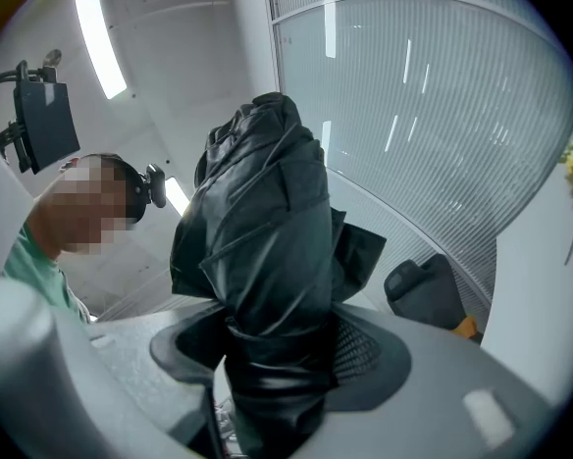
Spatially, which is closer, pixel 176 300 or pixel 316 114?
pixel 316 114

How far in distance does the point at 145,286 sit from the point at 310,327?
152.88 inches

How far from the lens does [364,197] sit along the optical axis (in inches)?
37.99

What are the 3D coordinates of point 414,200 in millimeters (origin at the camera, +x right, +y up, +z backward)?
(708, 157, -671)

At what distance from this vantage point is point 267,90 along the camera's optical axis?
3.612 ft

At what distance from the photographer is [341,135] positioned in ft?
2.755

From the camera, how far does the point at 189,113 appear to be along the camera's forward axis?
1456 mm

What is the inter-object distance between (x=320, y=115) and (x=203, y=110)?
69.70 inches

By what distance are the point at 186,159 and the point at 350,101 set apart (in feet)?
7.321

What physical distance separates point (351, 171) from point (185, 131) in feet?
7.162

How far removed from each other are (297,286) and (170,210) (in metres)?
2.926

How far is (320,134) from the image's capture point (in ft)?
3.202

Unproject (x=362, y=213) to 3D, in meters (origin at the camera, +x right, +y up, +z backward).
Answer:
(0.575, 0.121, -1.052)

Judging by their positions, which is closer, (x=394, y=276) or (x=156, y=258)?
(x=394, y=276)

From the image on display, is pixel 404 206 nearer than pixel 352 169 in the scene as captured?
Yes

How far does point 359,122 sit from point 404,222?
64.8cm

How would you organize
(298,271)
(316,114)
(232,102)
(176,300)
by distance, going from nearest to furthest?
(298,271) < (316,114) < (232,102) < (176,300)

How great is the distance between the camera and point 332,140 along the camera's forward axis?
92.6 centimetres

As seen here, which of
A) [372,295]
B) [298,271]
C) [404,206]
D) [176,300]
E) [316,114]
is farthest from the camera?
[176,300]

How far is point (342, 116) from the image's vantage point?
74.8 cm

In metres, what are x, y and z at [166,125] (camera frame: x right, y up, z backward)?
(-1.568, 1.388, -1.348)

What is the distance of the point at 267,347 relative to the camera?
3.27 inches

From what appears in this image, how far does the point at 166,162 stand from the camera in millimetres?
1676
